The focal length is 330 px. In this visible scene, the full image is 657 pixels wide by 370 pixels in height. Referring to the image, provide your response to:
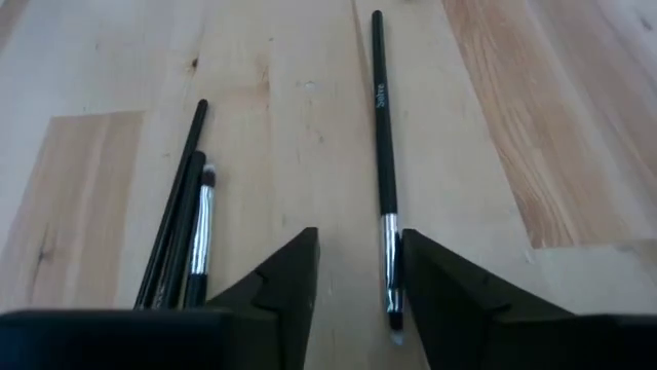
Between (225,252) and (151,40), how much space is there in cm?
8.4

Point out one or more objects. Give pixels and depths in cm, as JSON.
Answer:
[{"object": "loose brush", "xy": [385, 185], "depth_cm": 9.8}]

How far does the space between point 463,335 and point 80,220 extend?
102 millimetres

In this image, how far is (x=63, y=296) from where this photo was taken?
8.5 centimetres

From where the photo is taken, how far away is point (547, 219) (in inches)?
3.88

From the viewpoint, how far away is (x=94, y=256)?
0.089 metres

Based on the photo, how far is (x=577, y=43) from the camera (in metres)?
0.129

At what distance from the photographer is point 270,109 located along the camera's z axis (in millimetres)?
110

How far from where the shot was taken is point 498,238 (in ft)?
0.309

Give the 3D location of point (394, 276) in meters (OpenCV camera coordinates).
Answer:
(0.018, 0.024, 0.090)

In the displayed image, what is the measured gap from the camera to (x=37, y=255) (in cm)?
8.9

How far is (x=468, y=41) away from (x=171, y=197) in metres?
0.120

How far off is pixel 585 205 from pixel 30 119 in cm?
17.7

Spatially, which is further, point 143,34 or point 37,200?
point 143,34

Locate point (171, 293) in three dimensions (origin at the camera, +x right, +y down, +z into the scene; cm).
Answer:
(-4.0, 2.8, 8.6)

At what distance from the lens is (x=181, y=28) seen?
122mm
